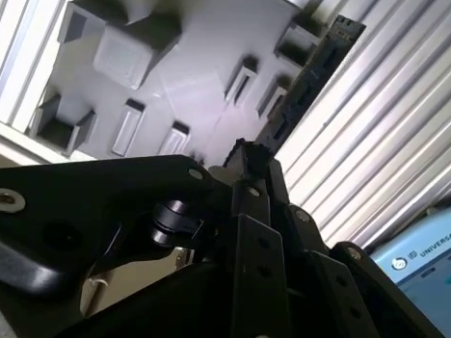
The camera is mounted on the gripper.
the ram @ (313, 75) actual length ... 5.7 centimeters
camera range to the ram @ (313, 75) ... 14.6 centimeters
